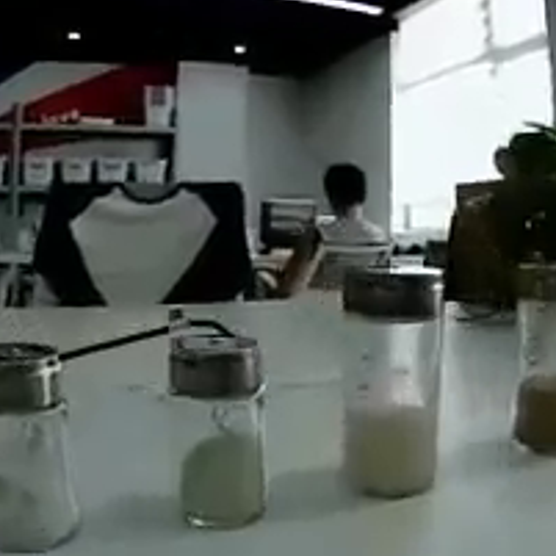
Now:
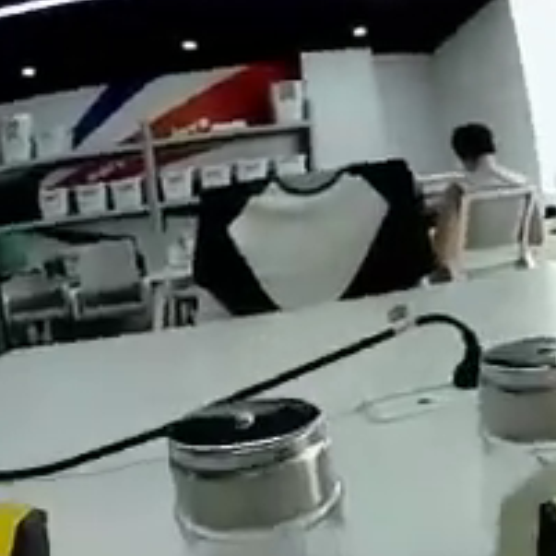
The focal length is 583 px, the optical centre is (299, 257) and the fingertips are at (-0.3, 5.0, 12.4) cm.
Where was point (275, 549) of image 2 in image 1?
[22, 430]
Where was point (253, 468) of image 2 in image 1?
[12, 375]
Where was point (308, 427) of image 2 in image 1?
[47, 357]
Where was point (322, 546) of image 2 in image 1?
[53, 436]
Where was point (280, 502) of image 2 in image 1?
[26, 399]
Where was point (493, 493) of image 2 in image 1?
[182, 441]
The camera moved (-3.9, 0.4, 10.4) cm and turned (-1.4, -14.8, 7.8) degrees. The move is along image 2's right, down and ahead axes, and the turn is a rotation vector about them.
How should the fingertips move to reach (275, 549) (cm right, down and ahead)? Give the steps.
In image 1: (22, 430)
Lens distortion: too large to triangulate
Depth by eye ~ 13.1 cm
Right of the camera ~ -0.6 cm
Down from the camera ~ 7.2 cm
From the fingertips = (right, down, depth) - fingertips = (-0.6, 7.2, 13.1) - (-0.3, 5.0, 12.4) = (-0.3, 2.2, 0.7) cm
Would closing now pinch that exact spot? no
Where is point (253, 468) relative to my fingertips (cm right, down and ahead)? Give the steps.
In image 1: (12, 375)
Lens distortion: too large to triangulate
Depth by eye ~ 13.1 cm
Right of the camera ~ -1.1 cm
Down from the camera ~ 5.0 cm
From the fingertips = (right, down, depth) - fingertips = (-1.1, 5.0, 13.1) - (-0.3, 5.0, 12.4) = (-0.8, 0.0, 0.7) cm
Would closing now pinch that exact spot? maybe
